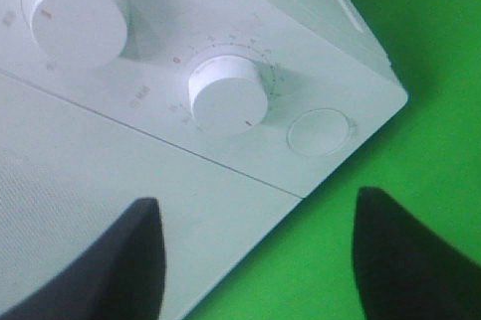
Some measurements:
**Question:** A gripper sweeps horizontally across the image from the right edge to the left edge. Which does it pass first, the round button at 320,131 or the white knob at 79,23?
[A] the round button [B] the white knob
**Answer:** A

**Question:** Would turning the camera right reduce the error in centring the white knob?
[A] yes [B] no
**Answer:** B

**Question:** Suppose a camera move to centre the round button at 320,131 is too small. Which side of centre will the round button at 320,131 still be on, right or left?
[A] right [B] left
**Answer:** A

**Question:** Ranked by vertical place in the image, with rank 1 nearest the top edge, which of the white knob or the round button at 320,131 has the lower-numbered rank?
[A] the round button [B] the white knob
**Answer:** B

